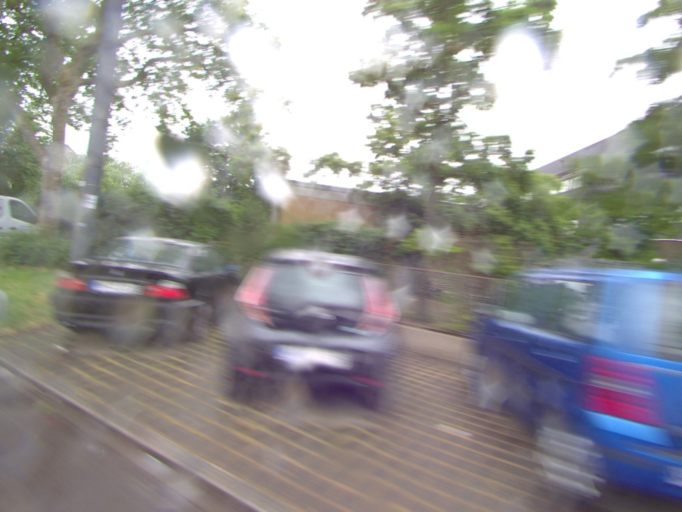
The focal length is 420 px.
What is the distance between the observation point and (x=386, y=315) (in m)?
4.00

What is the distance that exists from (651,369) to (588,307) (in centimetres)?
62

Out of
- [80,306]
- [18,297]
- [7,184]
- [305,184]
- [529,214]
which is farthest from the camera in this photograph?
[7,184]

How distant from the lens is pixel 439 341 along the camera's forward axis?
308 inches

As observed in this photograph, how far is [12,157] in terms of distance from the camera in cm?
2946

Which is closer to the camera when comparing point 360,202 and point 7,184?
point 360,202

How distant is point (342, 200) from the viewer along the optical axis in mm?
20349

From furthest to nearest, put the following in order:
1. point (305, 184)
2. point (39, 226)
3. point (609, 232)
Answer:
point (305, 184), point (609, 232), point (39, 226)

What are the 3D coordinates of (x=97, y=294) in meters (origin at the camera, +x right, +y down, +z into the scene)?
(-2.93, 0.45, 5.30)

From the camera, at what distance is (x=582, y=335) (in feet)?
9.71

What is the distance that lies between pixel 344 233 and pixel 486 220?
10.2 metres

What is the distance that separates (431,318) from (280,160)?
1088cm

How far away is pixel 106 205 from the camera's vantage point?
55.5ft

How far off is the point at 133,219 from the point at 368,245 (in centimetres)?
1021

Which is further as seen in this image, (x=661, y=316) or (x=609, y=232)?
(x=609, y=232)

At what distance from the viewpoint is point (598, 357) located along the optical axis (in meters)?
2.65

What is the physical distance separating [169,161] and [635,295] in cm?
3599

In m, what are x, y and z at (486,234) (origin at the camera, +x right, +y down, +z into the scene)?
(6.25, -0.89, 17.57)

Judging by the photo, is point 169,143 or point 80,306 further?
point 169,143

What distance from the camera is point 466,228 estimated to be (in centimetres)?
1734

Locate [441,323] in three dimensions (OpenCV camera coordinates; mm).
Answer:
(2619, 1679, 10761)

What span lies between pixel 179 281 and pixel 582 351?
4.56m

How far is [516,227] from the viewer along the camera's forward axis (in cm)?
1687
